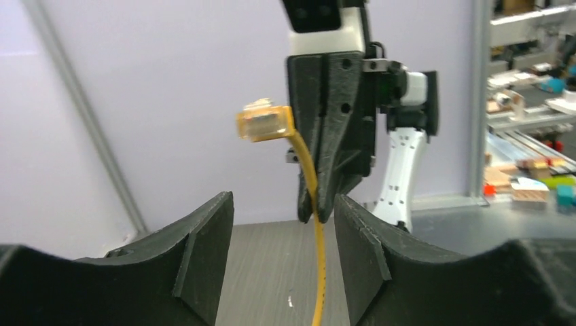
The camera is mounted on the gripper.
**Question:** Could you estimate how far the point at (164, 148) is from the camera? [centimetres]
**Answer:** 84.9 centimetres

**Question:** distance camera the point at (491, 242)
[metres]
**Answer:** 0.609 metres

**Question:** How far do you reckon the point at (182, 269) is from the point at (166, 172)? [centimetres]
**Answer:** 87.3 centimetres

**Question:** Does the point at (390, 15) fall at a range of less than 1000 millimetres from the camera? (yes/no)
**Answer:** yes

